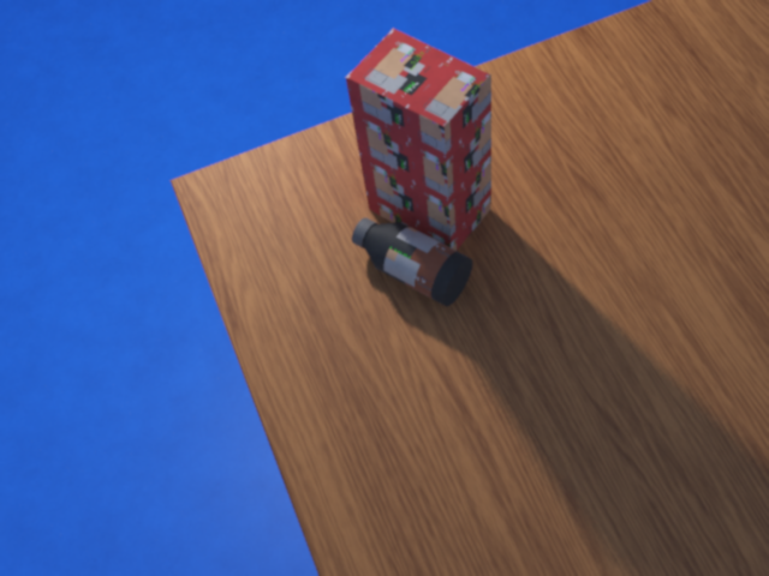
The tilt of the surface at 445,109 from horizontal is 0 deg.
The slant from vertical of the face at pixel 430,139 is 0 deg.
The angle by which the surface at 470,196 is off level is 90 deg.
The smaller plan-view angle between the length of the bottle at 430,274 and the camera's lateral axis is 35 deg.
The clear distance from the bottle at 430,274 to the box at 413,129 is 0.9 cm.
